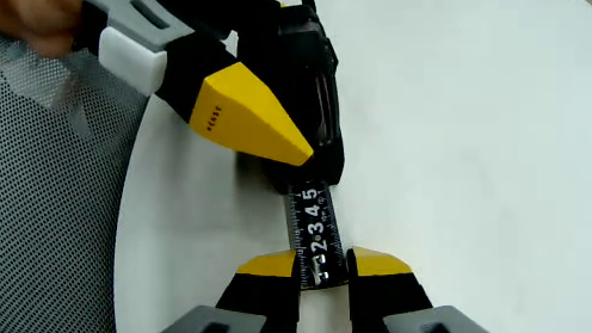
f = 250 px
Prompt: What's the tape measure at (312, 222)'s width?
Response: 24mm.

